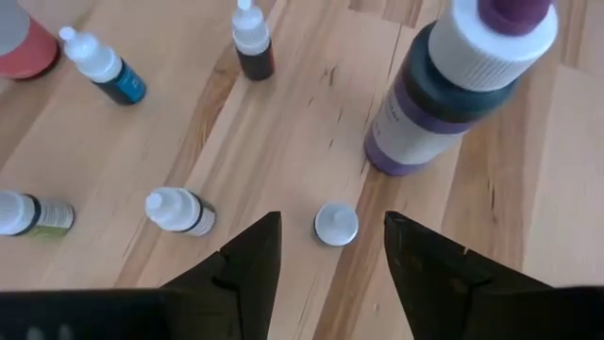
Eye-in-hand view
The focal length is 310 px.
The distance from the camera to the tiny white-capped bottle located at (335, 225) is 11.2 cm.
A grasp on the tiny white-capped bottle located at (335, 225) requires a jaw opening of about 1.9 cm.
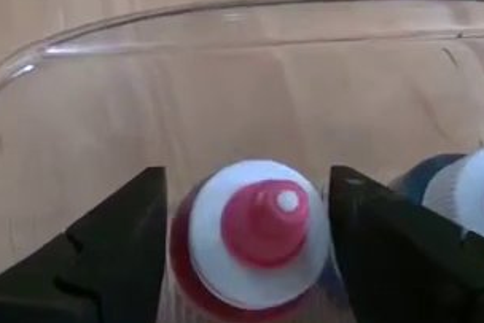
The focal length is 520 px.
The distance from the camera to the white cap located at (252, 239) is 9.1 cm.
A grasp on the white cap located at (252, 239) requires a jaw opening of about 2.6 cm.
